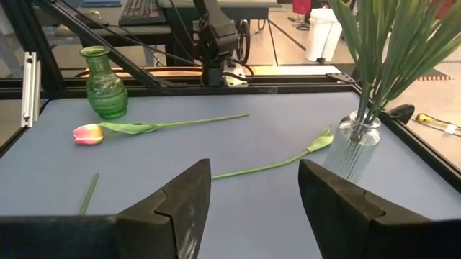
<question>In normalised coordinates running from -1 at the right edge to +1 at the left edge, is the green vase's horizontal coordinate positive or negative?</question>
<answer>positive</answer>
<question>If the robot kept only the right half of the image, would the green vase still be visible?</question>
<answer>no</answer>
